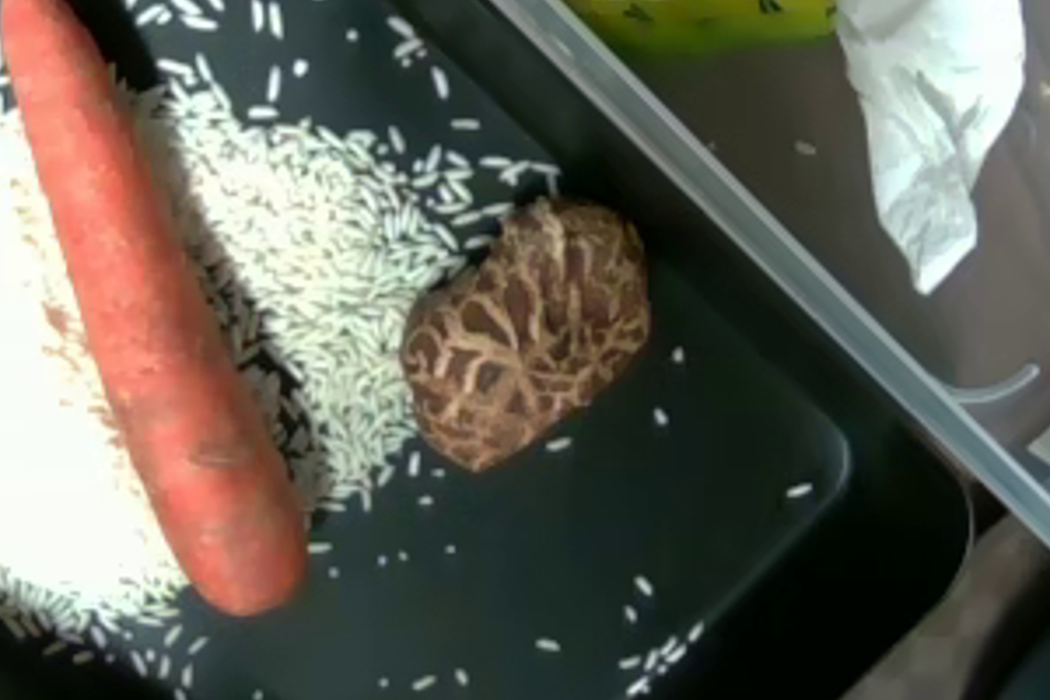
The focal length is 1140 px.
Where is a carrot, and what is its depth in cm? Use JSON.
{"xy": [187, 418], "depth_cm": 22.6}
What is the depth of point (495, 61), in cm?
23.6
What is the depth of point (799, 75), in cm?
25.4
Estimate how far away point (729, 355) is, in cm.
27.5
